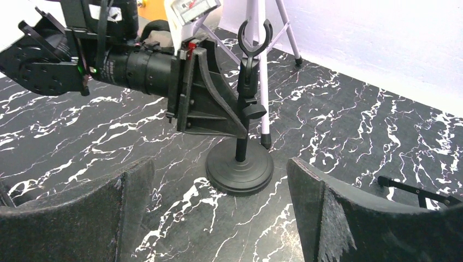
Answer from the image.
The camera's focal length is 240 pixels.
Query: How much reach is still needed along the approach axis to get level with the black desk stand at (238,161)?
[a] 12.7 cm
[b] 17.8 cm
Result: a
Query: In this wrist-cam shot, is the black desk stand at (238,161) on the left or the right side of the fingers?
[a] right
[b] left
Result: a
